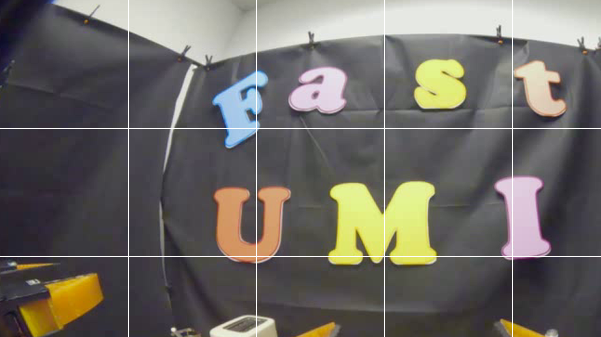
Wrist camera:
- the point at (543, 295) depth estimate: 60.4 centimeters
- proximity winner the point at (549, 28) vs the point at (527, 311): The point at (527, 311)
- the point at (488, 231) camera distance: 75.9 centimeters
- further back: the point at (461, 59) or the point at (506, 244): The point at (461, 59)
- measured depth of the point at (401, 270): 83.9 centimeters
